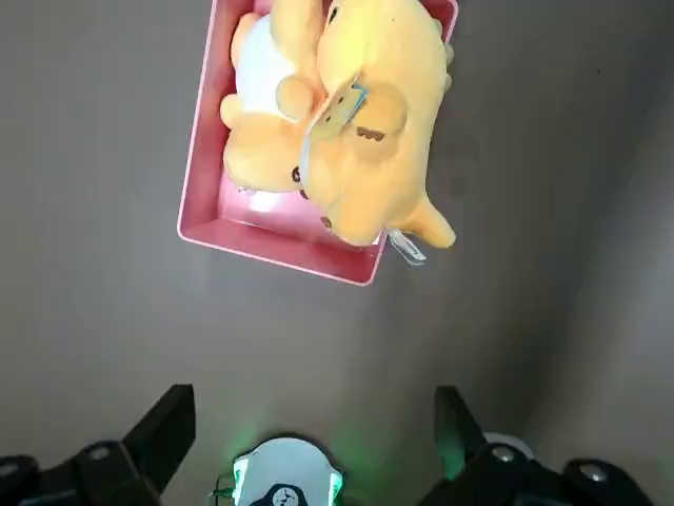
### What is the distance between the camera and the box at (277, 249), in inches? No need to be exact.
21 in

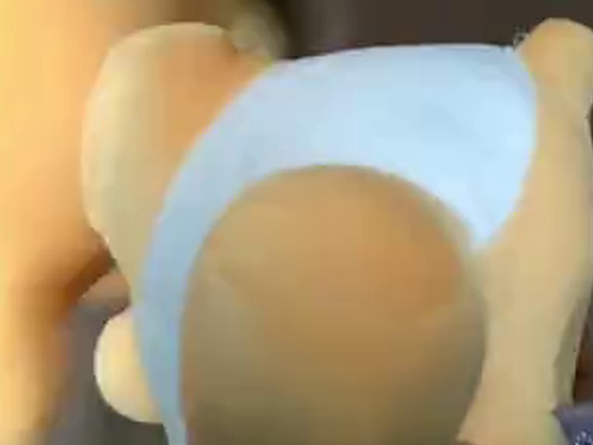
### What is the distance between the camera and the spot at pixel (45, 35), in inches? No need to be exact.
7 in

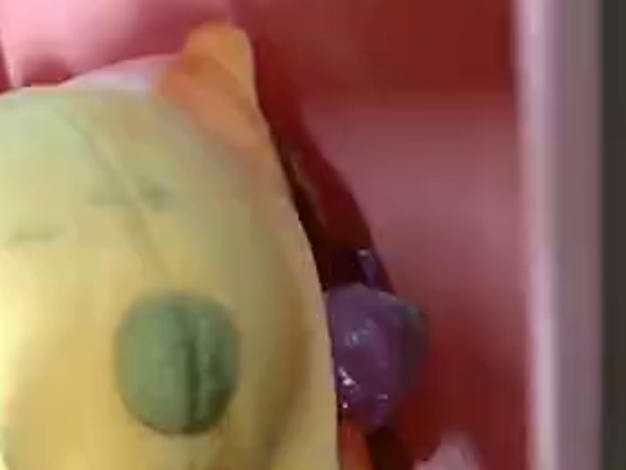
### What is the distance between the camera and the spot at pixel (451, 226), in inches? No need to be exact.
11 in

